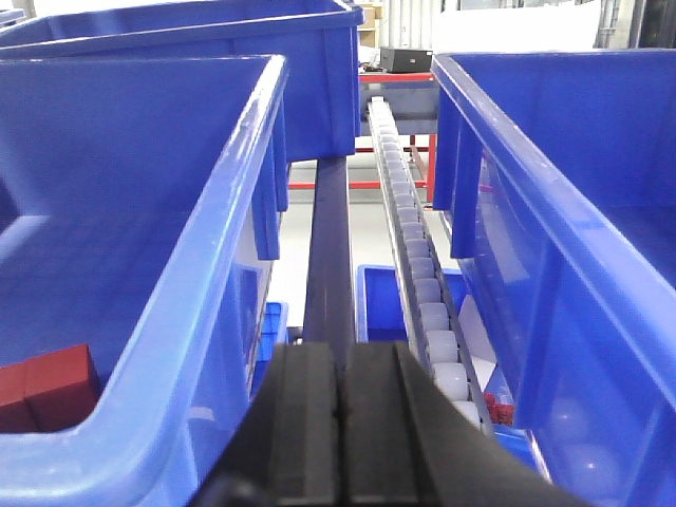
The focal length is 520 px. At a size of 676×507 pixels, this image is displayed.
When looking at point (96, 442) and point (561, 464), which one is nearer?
point (96, 442)

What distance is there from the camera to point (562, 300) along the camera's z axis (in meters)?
0.251

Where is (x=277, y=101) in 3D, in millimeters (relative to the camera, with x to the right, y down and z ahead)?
(-47, -104, 408)

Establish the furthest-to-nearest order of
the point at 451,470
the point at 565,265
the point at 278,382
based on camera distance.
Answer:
1. the point at 565,265
2. the point at 278,382
3. the point at 451,470

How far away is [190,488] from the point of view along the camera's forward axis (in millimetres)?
141

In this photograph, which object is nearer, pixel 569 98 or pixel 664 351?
pixel 664 351

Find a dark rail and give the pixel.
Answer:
[330, 254]

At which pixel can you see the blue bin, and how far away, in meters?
[201,276], 0.169 meters

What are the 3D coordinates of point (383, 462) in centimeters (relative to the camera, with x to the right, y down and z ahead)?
(0.7, 3.3, 7.6)

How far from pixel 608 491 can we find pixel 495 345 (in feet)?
0.582

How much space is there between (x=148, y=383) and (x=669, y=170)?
0.606 meters

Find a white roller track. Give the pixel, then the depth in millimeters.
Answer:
(417, 276), 507 millimeters

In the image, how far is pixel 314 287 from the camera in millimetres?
441

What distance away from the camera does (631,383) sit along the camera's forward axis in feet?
0.612

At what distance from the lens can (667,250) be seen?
504 millimetres

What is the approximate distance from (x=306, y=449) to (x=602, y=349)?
6.76 inches

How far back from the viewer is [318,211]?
0.567m

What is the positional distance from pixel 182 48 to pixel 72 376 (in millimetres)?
376

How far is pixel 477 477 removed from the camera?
0.220ft

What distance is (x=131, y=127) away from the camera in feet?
1.781
